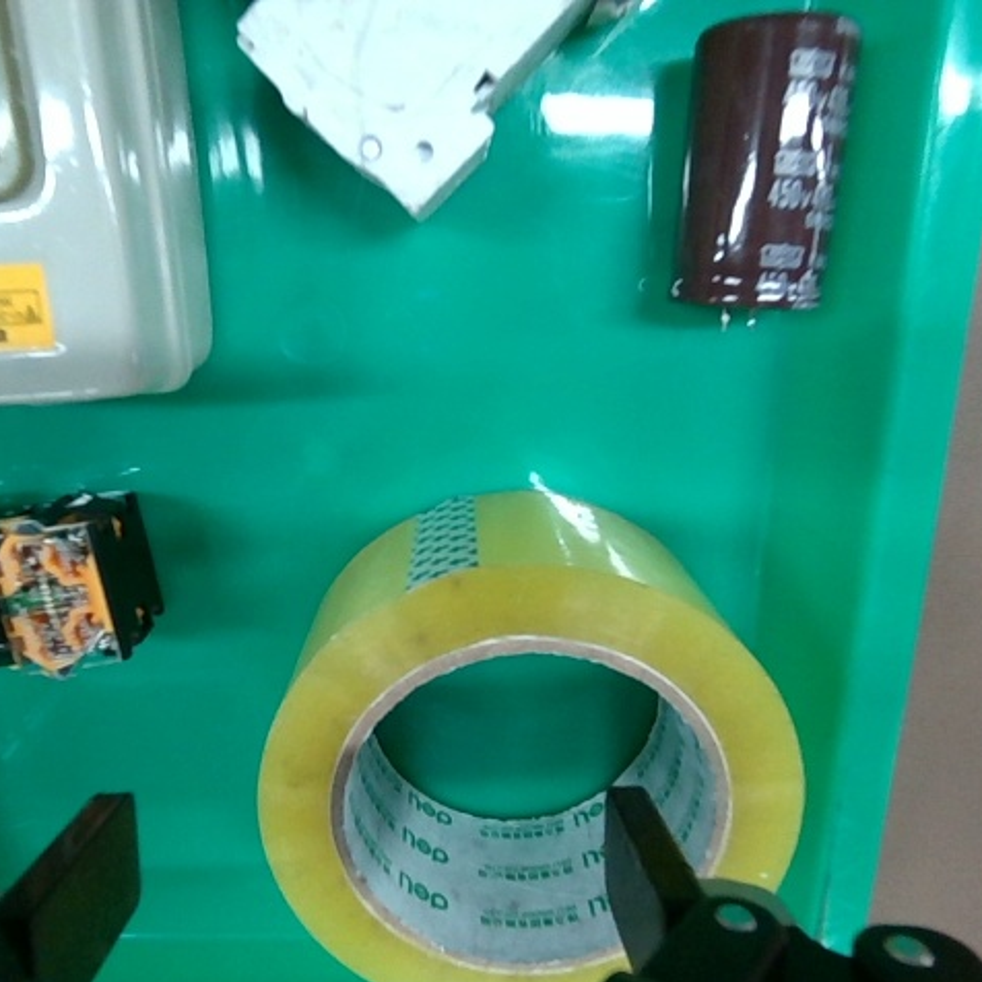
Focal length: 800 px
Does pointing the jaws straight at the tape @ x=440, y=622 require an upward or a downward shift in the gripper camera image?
up
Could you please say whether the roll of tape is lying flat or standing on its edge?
The roll of tape is lying flat, with its hole facing up.
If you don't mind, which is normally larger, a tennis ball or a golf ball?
A tennis ball is normally larger than a golf ball.
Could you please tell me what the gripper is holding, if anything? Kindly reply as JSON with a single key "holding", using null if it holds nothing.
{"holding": null}
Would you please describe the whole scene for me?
A shiny green tray holds several items, including a large roll of yellowish clear tape, a dark brown cylinder with pale printing and a white angular object. On the left are a grey plastic object with a yellow label and a small black and orange part. Dark gripper fingers reach in from the bottom of the view.
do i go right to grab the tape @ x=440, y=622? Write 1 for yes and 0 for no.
1
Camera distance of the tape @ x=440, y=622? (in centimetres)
14.9
